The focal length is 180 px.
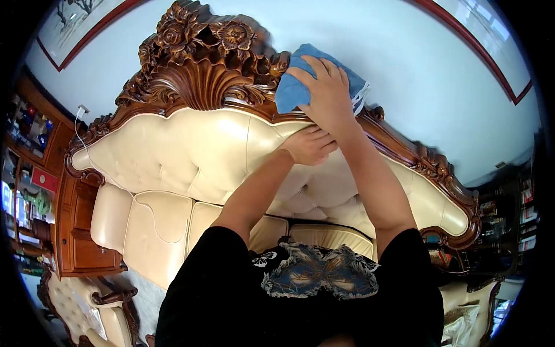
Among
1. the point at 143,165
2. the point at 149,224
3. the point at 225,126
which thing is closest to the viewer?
the point at 225,126

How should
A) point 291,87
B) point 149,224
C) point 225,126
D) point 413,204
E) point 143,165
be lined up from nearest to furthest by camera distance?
point 291,87 → point 225,126 → point 413,204 → point 143,165 → point 149,224

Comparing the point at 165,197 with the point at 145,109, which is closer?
the point at 145,109

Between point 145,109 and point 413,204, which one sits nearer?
point 145,109

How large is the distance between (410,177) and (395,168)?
0.312ft

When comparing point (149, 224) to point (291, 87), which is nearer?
point (291, 87)

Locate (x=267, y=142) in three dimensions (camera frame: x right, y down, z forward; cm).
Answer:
(-1.9, -7.8, 48.1)

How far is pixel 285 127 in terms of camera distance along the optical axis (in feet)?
1.551

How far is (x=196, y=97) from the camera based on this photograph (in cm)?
38.1

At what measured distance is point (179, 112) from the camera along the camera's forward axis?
46.5 centimetres

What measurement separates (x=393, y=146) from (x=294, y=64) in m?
0.400

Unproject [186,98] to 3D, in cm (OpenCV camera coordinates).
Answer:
(-22.5, -18.8, 38.8)

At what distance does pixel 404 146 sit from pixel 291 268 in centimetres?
52.4

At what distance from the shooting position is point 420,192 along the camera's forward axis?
523mm

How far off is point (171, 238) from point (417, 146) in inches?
51.42

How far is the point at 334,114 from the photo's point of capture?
28.9 centimetres

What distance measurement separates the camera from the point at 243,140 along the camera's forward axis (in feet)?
1.551

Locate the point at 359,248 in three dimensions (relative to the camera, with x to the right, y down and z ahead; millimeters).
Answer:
(467, 425, 833)

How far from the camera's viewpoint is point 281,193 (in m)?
0.596

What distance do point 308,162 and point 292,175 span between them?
72 mm

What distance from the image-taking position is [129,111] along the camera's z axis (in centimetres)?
50.9

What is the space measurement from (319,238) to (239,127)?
0.719 m

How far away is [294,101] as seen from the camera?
0.311 meters
